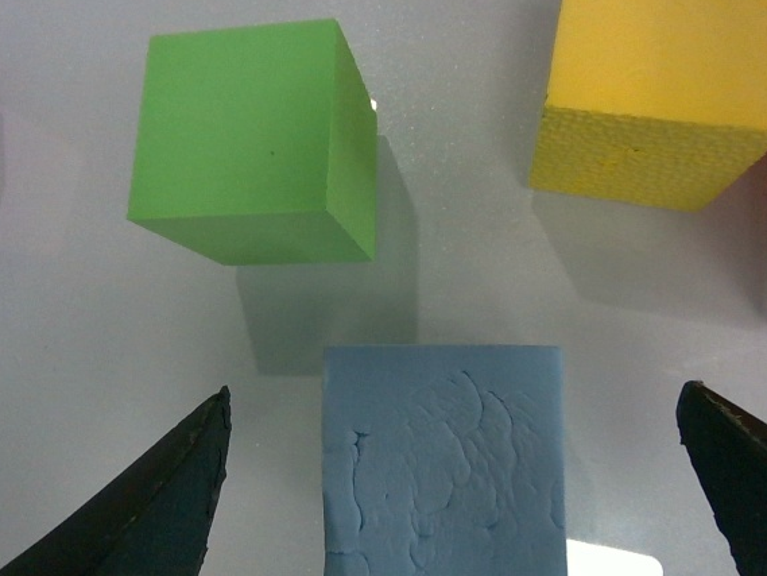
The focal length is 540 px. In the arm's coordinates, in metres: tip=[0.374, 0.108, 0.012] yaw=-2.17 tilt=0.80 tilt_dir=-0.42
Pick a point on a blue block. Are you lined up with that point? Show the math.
Blue block: at (442, 463)
Spot straight below the gripper: (442, 405)
Offset right in the picture ≈ 0.000 m
Offset up in the picture ≈ -0.014 m
Picture right, in the arm's axes = (cos(yaw), sin(yaw)) = (cos(-2.17), sin(-2.17)) = (-0.564, -0.826)
Picture up, in the arm's axes = (-sin(yaw), cos(yaw)) = (0.826, -0.564)
Move = offset right · picture right + offset up · picture up = 0.000 · (-0.564, -0.826) + (-0.014) · (0.826, -0.564) = (-0.012, 0.008) m
New position = tip + move = (0.374, 0.108) + (-0.012, 0.008) = (0.362, 0.116) m
Length of the move = √((-0.012)² + 0.008²) = 0.014 m
Lined up (within 0.02 m)? 0.014 < 0.02, so yes
